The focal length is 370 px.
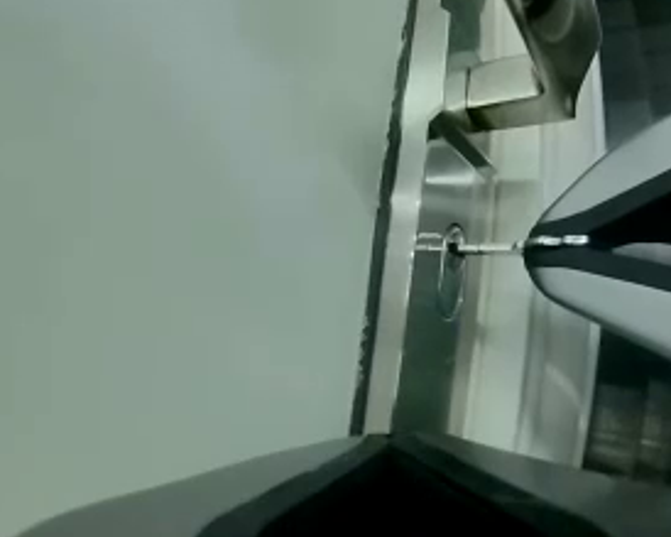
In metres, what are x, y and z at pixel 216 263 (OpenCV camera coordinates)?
(-0.028, -0.001, 0.085)

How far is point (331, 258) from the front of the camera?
11.1cm

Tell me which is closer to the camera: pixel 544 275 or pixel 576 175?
pixel 544 275

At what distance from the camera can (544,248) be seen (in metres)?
0.11

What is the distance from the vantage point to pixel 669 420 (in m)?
0.38

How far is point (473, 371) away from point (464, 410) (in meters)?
0.02

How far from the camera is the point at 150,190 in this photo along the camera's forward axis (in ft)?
0.24

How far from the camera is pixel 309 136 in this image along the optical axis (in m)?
0.10

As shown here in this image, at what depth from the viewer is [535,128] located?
6.94 inches

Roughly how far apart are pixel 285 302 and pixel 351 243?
0.03 meters

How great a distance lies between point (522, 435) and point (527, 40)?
18.3cm

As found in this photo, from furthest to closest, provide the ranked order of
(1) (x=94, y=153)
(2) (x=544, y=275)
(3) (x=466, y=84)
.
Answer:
1. (3) (x=466, y=84)
2. (2) (x=544, y=275)
3. (1) (x=94, y=153)

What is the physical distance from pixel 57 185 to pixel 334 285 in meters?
0.07

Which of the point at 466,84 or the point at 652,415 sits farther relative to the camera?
the point at 652,415

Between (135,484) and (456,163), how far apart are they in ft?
0.48

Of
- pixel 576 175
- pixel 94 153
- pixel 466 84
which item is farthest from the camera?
pixel 576 175

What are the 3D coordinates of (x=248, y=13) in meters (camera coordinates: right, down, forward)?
(-0.024, -0.066, 0.085)

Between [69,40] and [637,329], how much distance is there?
0.499 ft

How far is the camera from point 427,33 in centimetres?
12.9

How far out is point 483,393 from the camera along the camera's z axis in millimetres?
171

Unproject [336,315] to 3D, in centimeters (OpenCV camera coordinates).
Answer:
(0.0, 1.4, 11.4)

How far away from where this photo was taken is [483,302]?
166 mm

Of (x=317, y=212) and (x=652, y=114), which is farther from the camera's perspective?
(x=652, y=114)
